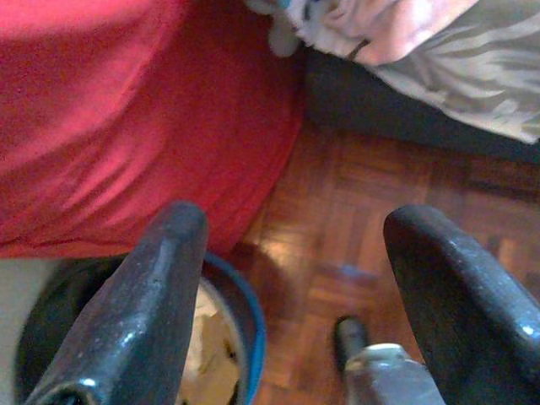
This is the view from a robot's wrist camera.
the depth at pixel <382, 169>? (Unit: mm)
It's roughly 659 millimeters from the lens.

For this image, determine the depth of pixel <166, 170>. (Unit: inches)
The depth is 13.6 inches.

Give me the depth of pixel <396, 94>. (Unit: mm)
395 millimeters or so.

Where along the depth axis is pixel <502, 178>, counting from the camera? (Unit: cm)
The depth is 63.0 centimeters.

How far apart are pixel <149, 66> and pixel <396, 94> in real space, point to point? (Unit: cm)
Roughly 27.7 centimeters.

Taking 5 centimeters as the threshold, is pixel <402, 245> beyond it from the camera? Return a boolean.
True

